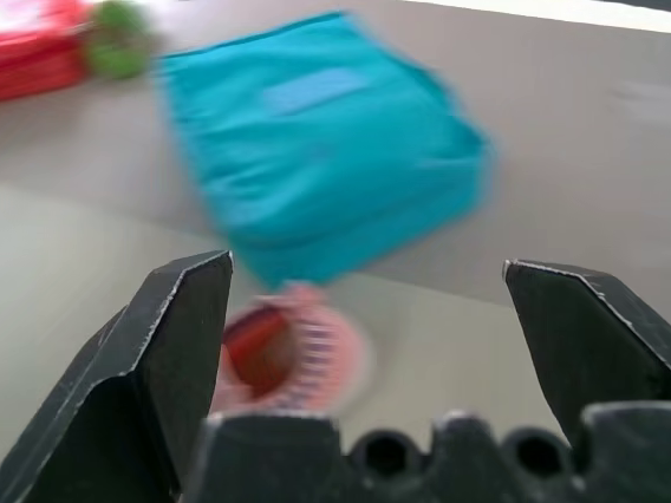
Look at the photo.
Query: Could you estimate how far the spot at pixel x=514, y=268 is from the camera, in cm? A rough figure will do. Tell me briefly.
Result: Looks like 10 cm.
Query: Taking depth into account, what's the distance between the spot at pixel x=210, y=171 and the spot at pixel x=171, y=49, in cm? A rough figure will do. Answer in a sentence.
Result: My estimate is 27 cm.
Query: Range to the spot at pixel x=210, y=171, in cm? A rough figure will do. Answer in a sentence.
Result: It's about 27 cm away.
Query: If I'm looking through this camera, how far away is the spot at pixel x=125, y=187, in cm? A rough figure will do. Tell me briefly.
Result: 35 cm from the camera.
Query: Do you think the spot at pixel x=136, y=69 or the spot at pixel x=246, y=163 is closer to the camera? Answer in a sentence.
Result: The spot at pixel x=246, y=163 is closest.
